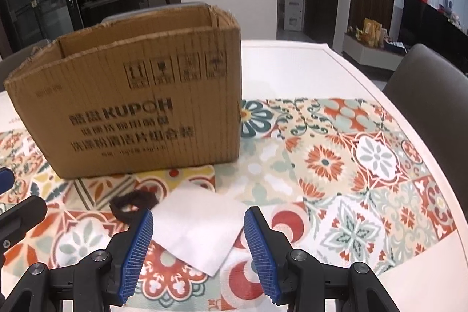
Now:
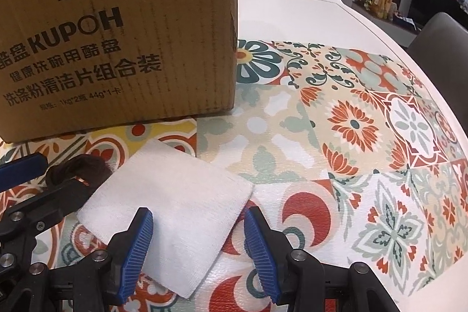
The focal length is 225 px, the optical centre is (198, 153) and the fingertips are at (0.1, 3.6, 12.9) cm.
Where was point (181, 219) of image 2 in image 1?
[203, 231]
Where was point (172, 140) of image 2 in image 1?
[198, 180]
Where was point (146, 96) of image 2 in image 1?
[182, 151]
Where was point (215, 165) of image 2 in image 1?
[227, 196]
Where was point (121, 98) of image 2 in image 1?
[165, 152]
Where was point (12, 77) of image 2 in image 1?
[82, 132]
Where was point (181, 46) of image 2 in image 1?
[207, 122]
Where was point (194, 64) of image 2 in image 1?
[215, 132]
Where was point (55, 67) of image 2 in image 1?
[121, 129]
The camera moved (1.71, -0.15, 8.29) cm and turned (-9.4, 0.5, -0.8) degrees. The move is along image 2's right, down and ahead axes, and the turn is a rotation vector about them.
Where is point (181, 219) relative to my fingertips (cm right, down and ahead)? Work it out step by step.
Same point in image 1: (203, 231)
Lens distortion: too large to triangulate
Depth by eye ≈ 12.2 cm
Right of the camera = (x - centre x) × depth / focal length = (181 - 198) × 12.2 / 225 = -0.9 cm
Down from the camera = (y - centre y) × depth / focal length = (219 - 153) × 12.2 / 225 = 3.6 cm
From the fingertips = (right, down, depth) - fingertips = (-0.9, 3.6, 12.2) - (0.1, 3.6, 12.9) = (-1.0, 0.0, -0.7) cm
If I closed now, would that point be between the fingertips? yes
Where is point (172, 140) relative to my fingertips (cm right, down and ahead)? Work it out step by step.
Same point in image 1: (198, 180)
Lens distortion: small
Without the rotation = (198, 180) rotated by (9.4, -0.5, 0.8) degrees = (196, 143)
Parallax in x = 196 - 172 = 24 px
Pixels from centre = 196 - 198 = -2 px
Depth = (focal length × move right - pixels from centre × move ahead) / parallax = (225 × 1.71 - (-2) × 8.29) / 24 = (384.75 - (-16.58)) / 24 = 401.33 / 24 = 16.7 cm
Right of the camera = (x - centre x) × depth / focal length = (172 - 198) × 16.7 / 225 = -1.9 cm
Down from the camera = (y - centre y) × depth / focal length = (140 - 153) × 16.7 / 225 = -1.0 cm
From the fingertips = (right, down, depth) - fingertips = (-1.9, -1.0, 16.7) - (0.1, 3.6, 12.9) = (-2.0, -4.6, 3.8) cm
If I closed now, would that point be between the fingertips? no
